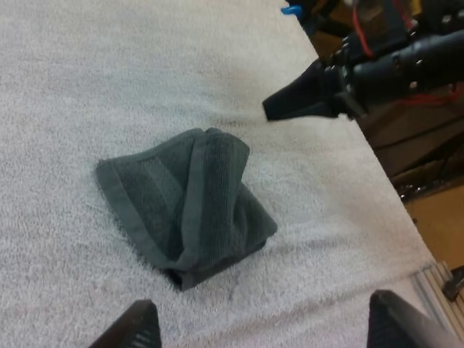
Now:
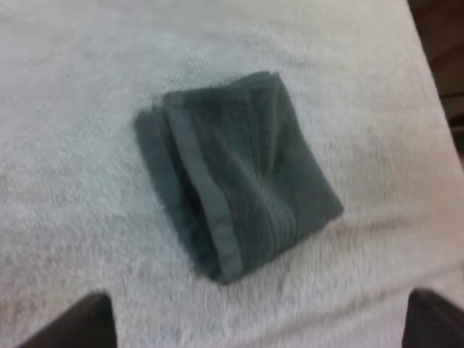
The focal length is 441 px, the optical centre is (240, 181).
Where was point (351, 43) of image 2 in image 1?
hidden
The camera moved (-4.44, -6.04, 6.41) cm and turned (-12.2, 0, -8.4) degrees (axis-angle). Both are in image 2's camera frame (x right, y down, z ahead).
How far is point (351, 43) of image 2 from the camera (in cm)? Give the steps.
Match in image 1: hidden, so can't triangulate
Depth ≈ 44.5 cm
